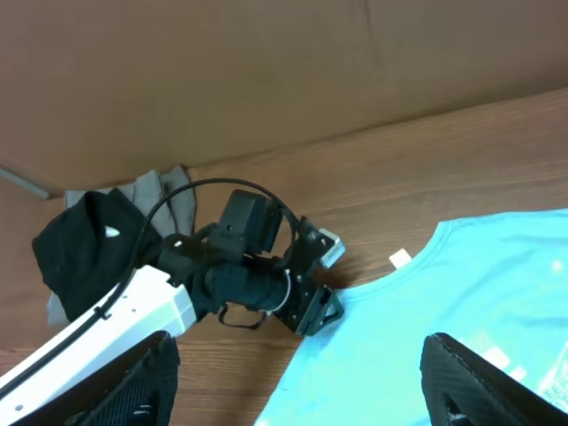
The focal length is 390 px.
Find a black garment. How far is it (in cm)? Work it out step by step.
Location: (82, 256)
Endpoints: (47, 285), (135, 207)
Apparent size = sqrt((135 - 47)**2 + (285 - 207)**2) = 118 px
Physical size ~ 20.2 cm
Distance = focal length * physical size / apparent size = 390 * 20.2 / 118 = 66.8 cm
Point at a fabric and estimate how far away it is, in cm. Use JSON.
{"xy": [153, 185], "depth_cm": 74.7}
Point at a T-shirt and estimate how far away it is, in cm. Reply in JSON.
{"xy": [547, 285], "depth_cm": 48.9}
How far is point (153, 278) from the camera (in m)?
0.342
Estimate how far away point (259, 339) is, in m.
0.600
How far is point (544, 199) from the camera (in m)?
0.541
